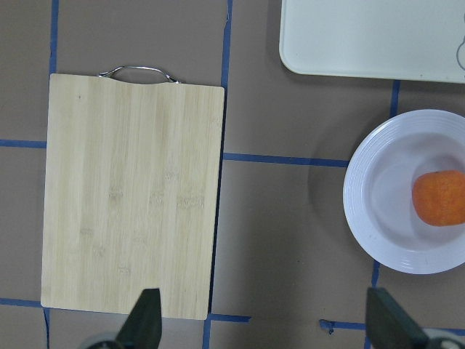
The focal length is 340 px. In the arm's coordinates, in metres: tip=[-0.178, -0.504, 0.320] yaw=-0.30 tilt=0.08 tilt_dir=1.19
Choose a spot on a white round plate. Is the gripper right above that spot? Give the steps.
White round plate: at (418, 142)
Going straight down, the gripper lands at: (243, 208)
Error right in the image ≈ 0.239 m
Error up in the image ≈ 0.089 m
Image right, in the arm's axes = (cos(yaw), sin(yaw)) = (cos(-0.30), sin(-0.30)) = (0.955, -0.296)
Image up, in the arm's axes = (-sin(yaw), cos(yaw)) = (0.296, 0.955)
Move = error right * image right + error up * image up = 0.239 * (0.955, -0.296) + 0.089 * (0.296, 0.955) = (0.255, 0.014) m
Goal = tip + move = (-0.178, -0.504) + (0.255, 0.014) = (0.077, -0.490) m
Length of the move = sqrt(0.255^2 + 0.014^2) = 0.255 m
Lined up (within 0.02 m)? 0.255 >= 0.02, so no
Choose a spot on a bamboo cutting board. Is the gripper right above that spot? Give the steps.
Bamboo cutting board: at (133, 148)
Going straight down, the gripper lands at: (243, 208)
Error right in the image ≈ -0.151 m
Error up in the image ≈ 0.087 m
Image right, in the arm's axes = (cos(yaw), sin(yaw)) = (cos(-0.30), sin(-0.30)) = (0.955, -0.296)
Image up, in the arm's axes = (-sin(yaw), cos(yaw)) = (0.296, 0.955)
Move = error right * image right + error up * image up = -0.151 * (0.955, -0.296) + 0.087 * (0.296, 0.955) = (-0.118, 0.128) m
Goal = tip + move = (-0.178, -0.504) + (-0.118, 0.128) = (-0.296, -0.376) m
Length of the move = sqrt((-0.118)^2 + 0.128^2) = 0.174 m
Lined up (within 0.02 m)? 0.174 >= 0.02, so no
